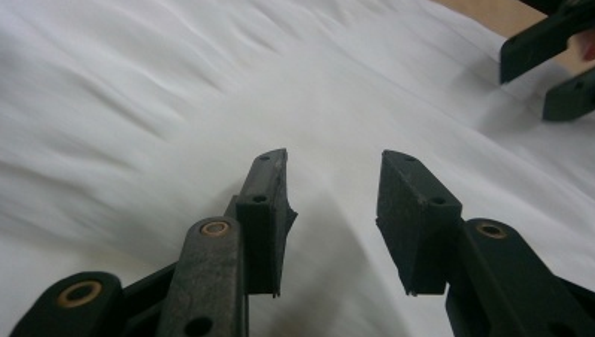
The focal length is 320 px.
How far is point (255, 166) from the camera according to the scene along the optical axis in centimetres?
9.9

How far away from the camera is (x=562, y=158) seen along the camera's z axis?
228 mm

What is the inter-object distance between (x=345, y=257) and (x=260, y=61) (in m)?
0.156

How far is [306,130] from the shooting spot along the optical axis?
21.2 centimetres

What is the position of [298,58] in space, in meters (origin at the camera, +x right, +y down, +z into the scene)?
(0.001, -0.086, 0.252)

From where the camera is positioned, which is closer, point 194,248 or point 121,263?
point 194,248

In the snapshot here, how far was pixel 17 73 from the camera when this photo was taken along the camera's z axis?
19.8 centimetres

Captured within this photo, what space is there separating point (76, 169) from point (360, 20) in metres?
0.261

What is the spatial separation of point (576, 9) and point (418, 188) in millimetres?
185

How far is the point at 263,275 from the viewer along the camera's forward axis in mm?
81

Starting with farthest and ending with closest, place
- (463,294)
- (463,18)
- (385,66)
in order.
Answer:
(463,18) → (385,66) → (463,294)

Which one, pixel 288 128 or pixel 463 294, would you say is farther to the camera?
pixel 288 128

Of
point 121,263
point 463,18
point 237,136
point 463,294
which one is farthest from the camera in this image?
point 463,18

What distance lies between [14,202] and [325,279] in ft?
0.497

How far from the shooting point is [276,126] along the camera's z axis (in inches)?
8.25

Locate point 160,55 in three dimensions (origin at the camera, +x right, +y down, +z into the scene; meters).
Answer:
(-0.096, -0.079, 0.228)

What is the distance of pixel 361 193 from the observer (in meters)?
0.190

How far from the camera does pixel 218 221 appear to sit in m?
0.075

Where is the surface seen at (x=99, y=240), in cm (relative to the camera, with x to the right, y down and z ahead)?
(-9.2, 3.4, 15.1)

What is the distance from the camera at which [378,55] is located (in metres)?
0.273

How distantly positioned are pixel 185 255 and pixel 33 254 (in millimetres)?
124

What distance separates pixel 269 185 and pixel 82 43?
0.704 ft

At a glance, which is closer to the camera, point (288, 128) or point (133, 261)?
point (133, 261)
